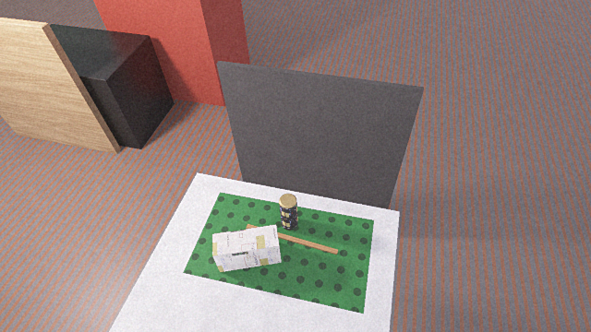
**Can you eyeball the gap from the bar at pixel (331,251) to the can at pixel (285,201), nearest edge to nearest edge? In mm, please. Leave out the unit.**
18

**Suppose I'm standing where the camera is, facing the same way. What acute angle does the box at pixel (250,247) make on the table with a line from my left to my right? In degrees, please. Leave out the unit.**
9

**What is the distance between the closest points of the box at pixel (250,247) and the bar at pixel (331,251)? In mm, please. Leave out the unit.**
14

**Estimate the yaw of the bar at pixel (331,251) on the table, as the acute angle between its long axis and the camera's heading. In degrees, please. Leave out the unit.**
70

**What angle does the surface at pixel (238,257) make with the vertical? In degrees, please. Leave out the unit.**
0

